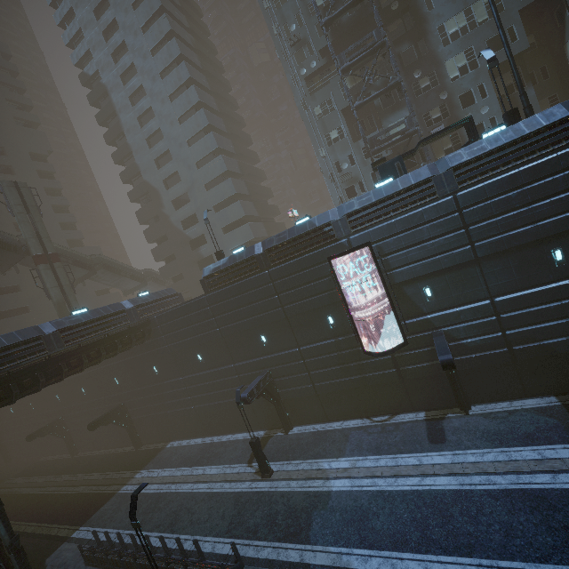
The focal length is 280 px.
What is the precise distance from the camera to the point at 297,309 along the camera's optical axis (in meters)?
19.8

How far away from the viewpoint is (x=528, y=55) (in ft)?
86.9

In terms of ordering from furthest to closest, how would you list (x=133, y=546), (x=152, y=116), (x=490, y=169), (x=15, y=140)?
1. (x=15, y=140)
2. (x=152, y=116)
3. (x=133, y=546)
4. (x=490, y=169)

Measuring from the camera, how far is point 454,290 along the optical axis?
16.1m

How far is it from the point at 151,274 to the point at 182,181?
1482 cm

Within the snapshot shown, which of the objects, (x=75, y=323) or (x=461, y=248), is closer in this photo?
(x=461, y=248)

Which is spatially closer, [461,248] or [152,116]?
[461,248]

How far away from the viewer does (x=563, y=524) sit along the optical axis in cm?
971

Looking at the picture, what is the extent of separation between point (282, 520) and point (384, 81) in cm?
3390

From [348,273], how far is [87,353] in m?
19.7

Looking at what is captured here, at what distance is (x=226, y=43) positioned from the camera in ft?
204

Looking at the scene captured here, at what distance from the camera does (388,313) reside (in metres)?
17.7

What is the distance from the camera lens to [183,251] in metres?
40.4

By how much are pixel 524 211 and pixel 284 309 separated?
47.4 ft

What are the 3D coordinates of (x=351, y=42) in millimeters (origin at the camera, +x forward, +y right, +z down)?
(27719, 6540, -23604)

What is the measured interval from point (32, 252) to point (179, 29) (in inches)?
1272

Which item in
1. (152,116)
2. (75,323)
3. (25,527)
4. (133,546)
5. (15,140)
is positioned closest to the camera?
(133,546)

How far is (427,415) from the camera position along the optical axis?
17.5 m

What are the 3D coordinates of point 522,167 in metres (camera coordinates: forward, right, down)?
(13.83, 11.56, -5.68)

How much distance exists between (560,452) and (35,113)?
10269 centimetres

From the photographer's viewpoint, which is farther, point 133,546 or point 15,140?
point 15,140

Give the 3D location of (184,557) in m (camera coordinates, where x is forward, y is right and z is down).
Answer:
(12.80, -4.50, 12.30)

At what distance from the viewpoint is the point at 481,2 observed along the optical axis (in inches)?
935
